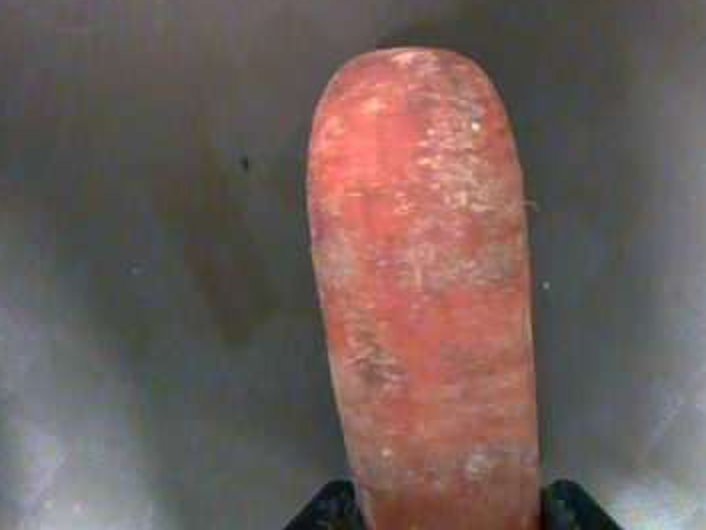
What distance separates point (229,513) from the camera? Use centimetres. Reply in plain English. Point (229,513) has a depth from the camera of 10.5 cm.
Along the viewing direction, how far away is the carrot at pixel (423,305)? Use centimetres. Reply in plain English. From where the picture was taken, the carrot at pixel (423,305) is about 7.5 cm away.
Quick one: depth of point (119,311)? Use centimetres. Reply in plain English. The depth of point (119,311) is 10.6 cm.
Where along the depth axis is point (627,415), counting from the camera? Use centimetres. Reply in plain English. Point (627,415) is at a depth of 9.9 cm.
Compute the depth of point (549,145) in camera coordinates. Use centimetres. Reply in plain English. Point (549,145) has a depth from the camera of 9.8 cm.
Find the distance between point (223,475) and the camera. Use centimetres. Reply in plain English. Looking through the camera, point (223,475) is about 10.5 cm away.
